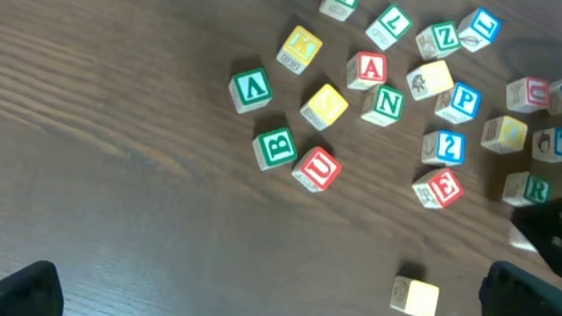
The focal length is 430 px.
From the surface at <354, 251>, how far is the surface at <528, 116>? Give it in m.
I'd say 0.264m.
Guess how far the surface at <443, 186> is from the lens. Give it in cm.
42.6cm or so.
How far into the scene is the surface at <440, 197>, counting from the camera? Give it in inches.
Roughly 16.7in from the viewpoint.
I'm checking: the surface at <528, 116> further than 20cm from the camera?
yes
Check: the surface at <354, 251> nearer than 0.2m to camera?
no
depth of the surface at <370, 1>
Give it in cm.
47.0cm from the camera.
